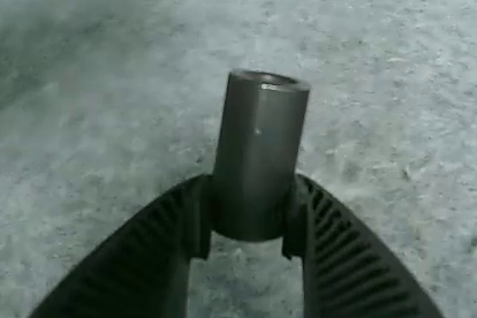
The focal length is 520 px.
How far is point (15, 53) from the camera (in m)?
0.294
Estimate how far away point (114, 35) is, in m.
0.308
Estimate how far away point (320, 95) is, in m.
0.274
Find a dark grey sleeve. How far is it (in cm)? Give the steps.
Pixel: (259, 149)
Opposite edges: (217, 150), (295, 163)
Size in the image = √((295 - 217)² + (163 - 150)²) = 79 px
Actual size ≈ 1.9 cm
Distance from the camera = focal length · actual size / size in the image = 520 · 1.9 / 79 = 12.5 cm
